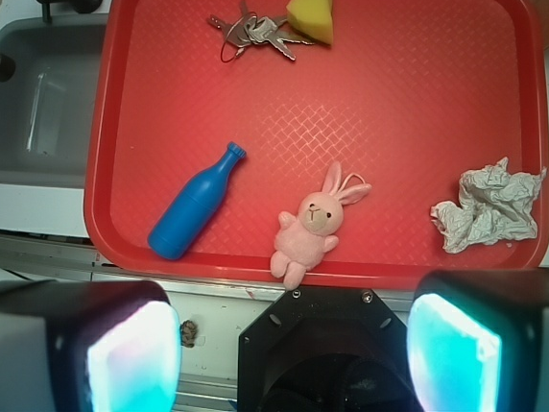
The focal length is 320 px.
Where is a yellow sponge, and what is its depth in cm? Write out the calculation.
Position in the image: (310, 17)
Edge pixels: (287, 6), (331, 6)
Apparent span = 331 − 287 = 44 px
Actual span ≈ 3.9 cm
Depth = focal length × actual span / apparent span = 320 × 3.9 / 44 = 28.4 cm
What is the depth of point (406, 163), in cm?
28.2
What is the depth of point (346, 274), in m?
0.263
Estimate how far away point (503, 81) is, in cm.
28.5
